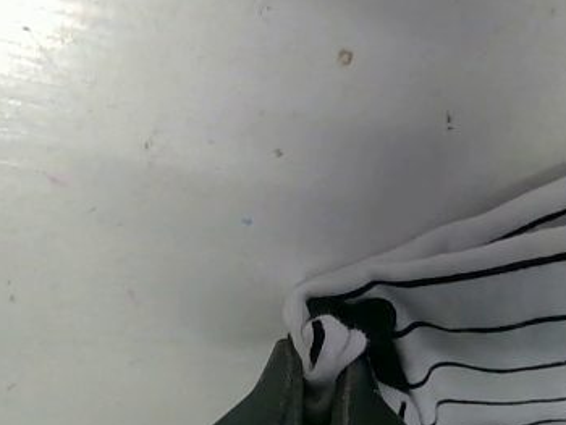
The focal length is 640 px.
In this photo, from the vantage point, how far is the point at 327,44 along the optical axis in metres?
0.120

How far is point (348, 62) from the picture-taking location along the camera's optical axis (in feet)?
0.400

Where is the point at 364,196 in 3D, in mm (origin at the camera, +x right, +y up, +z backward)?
(18, 3, -138)

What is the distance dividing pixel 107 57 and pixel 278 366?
0.211 feet

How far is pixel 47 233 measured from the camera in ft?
0.445

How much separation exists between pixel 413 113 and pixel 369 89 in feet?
0.035

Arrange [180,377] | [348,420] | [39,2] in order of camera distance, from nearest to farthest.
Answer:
[348,420]
[39,2]
[180,377]

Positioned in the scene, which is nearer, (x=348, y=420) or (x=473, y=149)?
(x=348, y=420)

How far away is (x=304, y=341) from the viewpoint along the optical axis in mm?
135

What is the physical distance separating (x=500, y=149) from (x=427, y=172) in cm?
1.6

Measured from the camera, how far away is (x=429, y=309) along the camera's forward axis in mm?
148

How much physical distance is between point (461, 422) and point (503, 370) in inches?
0.98

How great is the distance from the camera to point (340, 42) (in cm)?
12.0

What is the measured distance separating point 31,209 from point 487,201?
9.6 cm

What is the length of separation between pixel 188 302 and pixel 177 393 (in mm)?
30

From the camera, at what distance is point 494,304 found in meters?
0.144

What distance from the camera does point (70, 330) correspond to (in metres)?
0.149

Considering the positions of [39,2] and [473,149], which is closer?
[39,2]

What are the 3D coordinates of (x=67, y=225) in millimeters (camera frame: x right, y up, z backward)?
(-44, -3, -135)

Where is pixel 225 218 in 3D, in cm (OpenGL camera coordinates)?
(-1.2, -0.2, -13.8)

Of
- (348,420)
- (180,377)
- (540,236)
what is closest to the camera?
(348,420)

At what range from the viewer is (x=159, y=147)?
0.420 feet

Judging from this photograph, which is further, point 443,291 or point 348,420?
point 443,291
